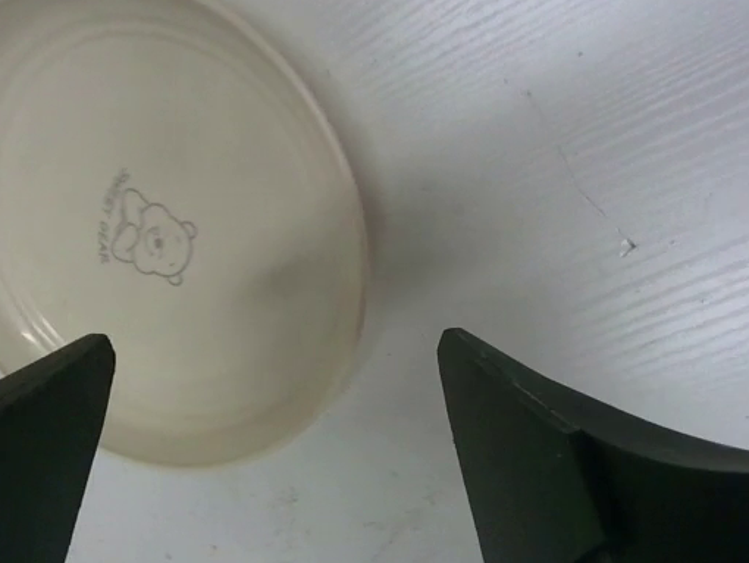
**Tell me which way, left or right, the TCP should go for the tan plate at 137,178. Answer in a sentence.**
To bring the tool in line with the tan plate at 137,178, nudge it left.

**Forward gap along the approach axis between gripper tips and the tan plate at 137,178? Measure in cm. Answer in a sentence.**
The approach-axis offset between the TCP and the tan plate at 137,178 is 10 centimeters.

